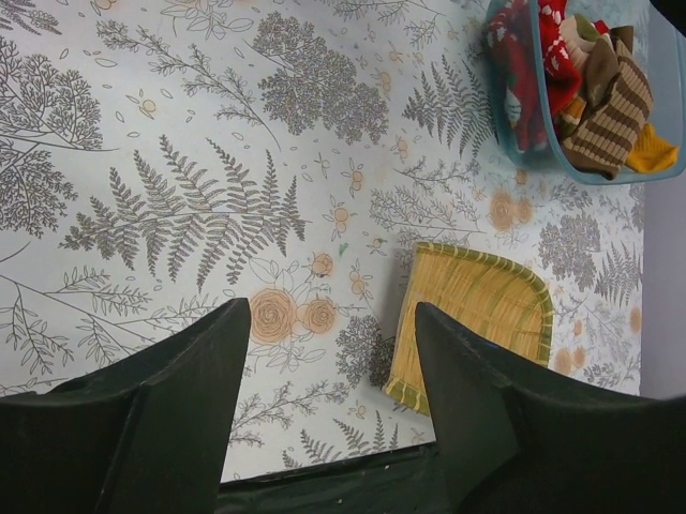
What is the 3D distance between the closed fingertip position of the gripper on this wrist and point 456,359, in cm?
6.1

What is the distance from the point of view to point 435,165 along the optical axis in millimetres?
399

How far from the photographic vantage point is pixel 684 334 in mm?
636

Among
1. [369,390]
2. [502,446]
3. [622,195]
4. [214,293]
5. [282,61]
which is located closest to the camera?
[502,446]

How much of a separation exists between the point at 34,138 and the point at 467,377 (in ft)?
0.834

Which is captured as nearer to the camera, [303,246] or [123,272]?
[123,272]

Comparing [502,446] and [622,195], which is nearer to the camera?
[502,446]

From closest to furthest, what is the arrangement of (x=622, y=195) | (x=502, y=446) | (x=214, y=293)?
1. (x=502, y=446)
2. (x=214, y=293)
3. (x=622, y=195)

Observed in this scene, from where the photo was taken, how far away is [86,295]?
24.0 cm

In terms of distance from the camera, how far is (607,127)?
17.75 inches

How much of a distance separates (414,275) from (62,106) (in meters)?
0.265

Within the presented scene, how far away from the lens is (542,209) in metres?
0.501

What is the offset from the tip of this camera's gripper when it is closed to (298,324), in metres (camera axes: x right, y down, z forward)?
(-0.026, 0.030, 0.166)

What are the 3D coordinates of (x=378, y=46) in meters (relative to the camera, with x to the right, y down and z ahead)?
(0.039, -0.187, 0.363)

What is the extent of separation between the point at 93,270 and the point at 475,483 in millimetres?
235

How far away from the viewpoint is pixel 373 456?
1.165 ft

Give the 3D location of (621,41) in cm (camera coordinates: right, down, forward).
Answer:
(30.9, -23.7, 44.7)

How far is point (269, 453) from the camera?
0.301 meters

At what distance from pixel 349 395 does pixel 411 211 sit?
6.66 inches

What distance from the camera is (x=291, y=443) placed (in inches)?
12.24

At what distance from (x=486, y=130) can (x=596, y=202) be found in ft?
0.816

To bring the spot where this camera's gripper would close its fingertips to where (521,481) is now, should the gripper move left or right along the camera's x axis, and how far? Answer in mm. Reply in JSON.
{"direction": "right", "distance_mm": 31}

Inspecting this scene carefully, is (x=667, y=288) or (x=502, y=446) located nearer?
(x=502, y=446)

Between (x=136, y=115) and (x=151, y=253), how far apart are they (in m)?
0.085

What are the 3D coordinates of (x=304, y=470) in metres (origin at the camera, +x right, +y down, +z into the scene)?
(-0.023, 0.160, 0.318)

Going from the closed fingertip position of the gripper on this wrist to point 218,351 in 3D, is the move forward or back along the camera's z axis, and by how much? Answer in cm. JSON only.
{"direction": "back", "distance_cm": 3.5}

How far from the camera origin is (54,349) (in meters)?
0.231
